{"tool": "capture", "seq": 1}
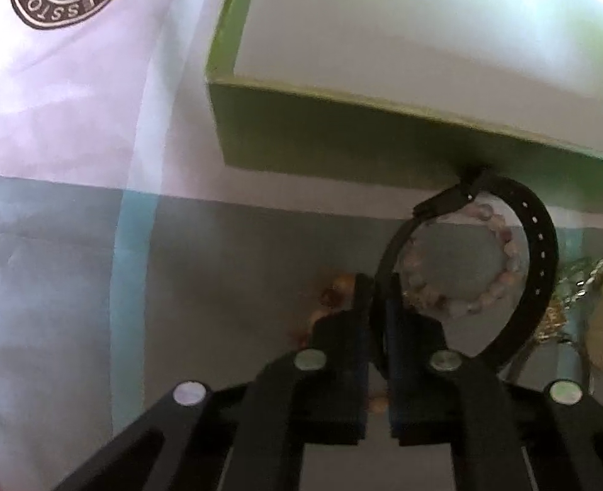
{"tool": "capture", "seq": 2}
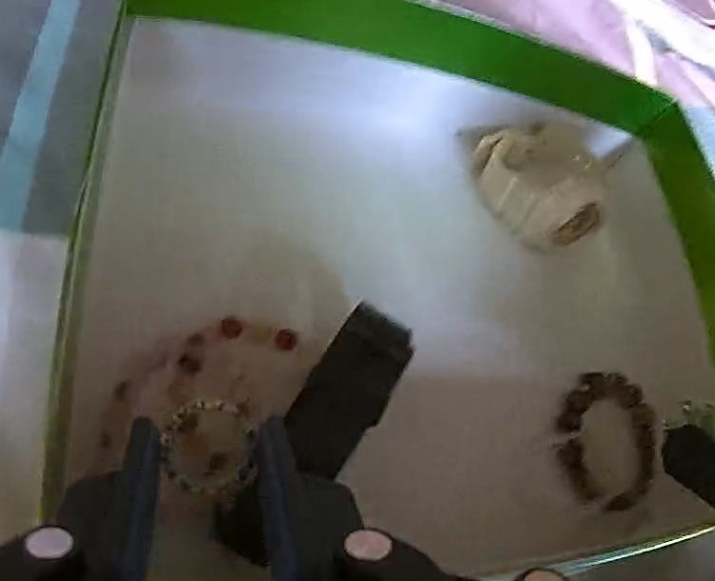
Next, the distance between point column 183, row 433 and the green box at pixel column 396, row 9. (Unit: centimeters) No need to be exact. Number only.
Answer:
18
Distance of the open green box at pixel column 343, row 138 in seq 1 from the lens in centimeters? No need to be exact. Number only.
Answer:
11
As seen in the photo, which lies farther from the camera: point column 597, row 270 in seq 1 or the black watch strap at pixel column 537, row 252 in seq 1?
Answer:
point column 597, row 270 in seq 1
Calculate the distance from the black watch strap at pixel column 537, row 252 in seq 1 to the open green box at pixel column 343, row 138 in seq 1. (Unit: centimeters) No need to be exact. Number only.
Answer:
8
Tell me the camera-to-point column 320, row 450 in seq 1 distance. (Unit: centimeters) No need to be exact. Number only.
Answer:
15
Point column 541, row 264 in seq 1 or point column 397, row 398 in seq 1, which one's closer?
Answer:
point column 397, row 398 in seq 1
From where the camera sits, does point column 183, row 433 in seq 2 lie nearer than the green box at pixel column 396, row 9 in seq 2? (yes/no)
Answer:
Yes
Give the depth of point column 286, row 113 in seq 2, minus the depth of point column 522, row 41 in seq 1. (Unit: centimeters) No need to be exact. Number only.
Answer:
8
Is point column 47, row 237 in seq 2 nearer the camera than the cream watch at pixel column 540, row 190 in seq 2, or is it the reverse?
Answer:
point column 47, row 237 in seq 2
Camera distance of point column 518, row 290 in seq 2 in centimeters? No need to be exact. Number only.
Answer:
26
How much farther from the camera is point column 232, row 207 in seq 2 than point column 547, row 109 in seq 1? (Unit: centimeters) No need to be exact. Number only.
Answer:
5
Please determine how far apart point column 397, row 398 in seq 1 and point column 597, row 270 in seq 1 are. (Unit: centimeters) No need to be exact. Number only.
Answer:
18
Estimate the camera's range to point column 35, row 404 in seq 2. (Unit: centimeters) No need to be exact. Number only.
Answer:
16
